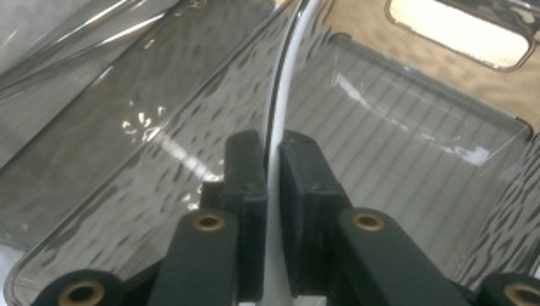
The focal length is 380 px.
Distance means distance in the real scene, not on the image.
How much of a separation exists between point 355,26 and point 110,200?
211 millimetres

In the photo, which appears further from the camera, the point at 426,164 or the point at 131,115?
the point at 426,164

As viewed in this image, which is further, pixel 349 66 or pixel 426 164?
pixel 349 66

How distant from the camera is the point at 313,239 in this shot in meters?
0.077

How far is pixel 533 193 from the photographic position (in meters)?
0.187

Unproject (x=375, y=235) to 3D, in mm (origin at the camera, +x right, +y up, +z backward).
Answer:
(18, -14, -68)

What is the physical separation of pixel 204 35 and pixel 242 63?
0.182 ft

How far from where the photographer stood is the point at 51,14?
0.981 feet

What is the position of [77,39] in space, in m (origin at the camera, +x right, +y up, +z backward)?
(-0.163, 0.096, -0.300)

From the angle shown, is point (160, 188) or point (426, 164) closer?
point (160, 188)

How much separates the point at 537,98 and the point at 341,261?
22.8cm

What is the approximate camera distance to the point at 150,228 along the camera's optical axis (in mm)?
222

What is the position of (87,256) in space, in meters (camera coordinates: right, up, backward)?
(-0.090, -0.051, -0.180)

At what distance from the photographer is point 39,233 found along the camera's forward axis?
0.683ft

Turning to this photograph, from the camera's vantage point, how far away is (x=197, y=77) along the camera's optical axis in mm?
266

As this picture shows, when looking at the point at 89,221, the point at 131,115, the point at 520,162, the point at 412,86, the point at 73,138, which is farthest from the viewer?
the point at 412,86

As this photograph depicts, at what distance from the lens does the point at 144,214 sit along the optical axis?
20.7 cm

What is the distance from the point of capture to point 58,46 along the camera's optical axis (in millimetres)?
294

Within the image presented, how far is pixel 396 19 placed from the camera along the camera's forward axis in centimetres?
25.8

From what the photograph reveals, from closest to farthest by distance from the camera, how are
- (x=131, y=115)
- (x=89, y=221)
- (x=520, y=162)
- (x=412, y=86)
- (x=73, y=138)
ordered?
1. (x=89, y=221)
2. (x=73, y=138)
3. (x=131, y=115)
4. (x=520, y=162)
5. (x=412, y=86)

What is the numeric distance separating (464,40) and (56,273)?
0.259 meters

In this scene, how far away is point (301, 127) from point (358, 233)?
0.629ft
